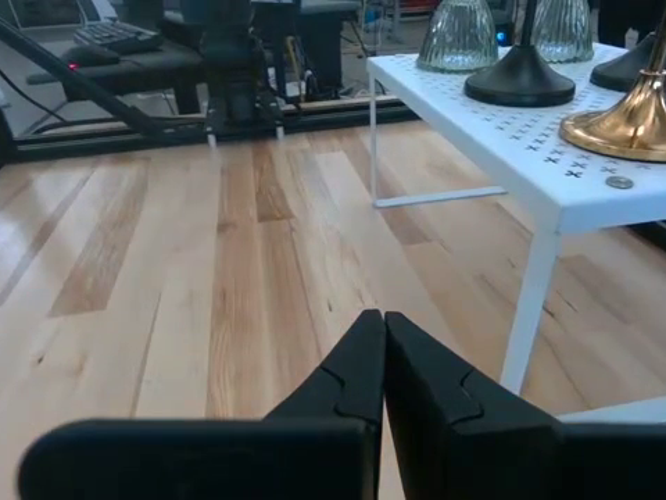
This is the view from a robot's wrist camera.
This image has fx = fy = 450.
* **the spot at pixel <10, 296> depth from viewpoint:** 15.6 inches.
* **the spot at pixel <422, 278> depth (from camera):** 15.2 inches.
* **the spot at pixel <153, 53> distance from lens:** 41.5 inches.
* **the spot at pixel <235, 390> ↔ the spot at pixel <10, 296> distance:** 9.6 inches.
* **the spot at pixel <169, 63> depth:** 39.5 inches.
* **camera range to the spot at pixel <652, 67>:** 8.1 inches.
